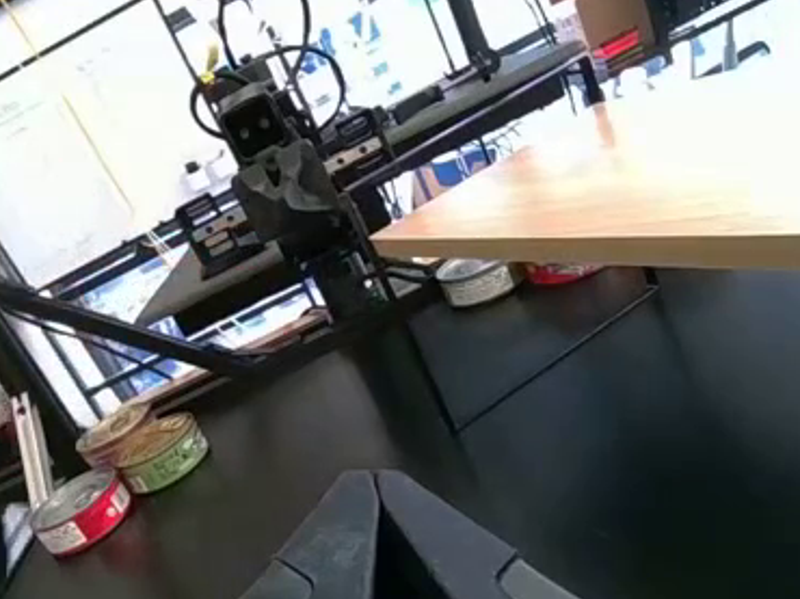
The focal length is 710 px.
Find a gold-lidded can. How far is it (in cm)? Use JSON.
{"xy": [163, 453], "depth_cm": 63.3}
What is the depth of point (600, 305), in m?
0.550
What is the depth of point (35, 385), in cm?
76.6
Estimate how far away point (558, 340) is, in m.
0.531
